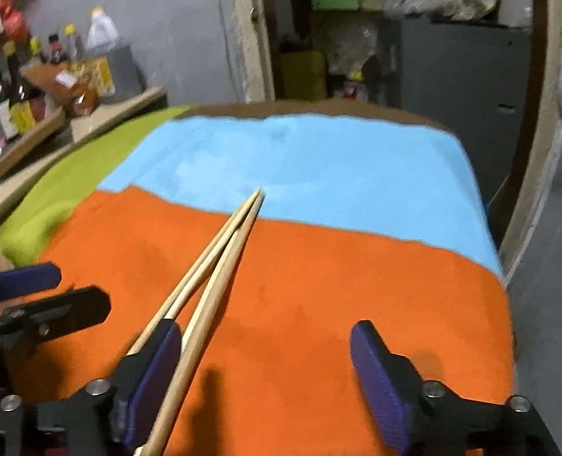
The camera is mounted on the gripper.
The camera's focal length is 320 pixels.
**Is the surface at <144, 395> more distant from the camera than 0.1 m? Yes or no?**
no

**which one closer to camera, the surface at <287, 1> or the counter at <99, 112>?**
counter at <99, 112>

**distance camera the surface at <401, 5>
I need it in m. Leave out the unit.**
0.847

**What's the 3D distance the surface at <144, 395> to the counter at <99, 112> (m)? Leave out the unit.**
0.734

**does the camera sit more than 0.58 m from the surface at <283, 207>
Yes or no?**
no

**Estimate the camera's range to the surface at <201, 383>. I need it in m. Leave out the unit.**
0.138

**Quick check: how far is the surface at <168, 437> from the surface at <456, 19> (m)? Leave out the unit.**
1.187

